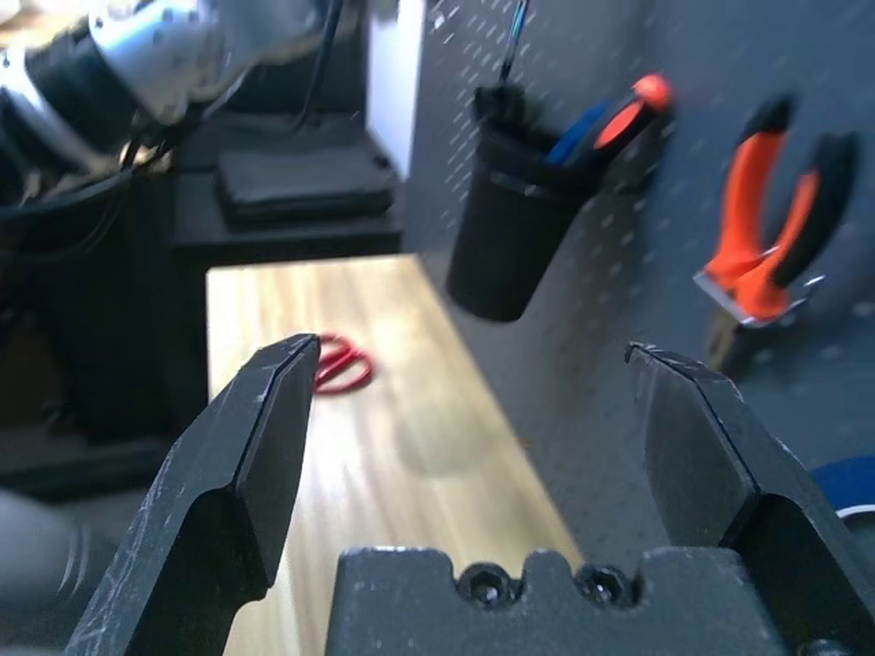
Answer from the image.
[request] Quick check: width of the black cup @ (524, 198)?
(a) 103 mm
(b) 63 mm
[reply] b
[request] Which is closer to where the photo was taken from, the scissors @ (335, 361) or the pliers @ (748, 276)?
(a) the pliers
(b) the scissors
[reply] a
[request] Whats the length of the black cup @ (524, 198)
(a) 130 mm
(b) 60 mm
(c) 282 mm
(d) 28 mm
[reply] a
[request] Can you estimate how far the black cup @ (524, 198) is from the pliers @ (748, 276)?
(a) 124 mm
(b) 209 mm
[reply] a
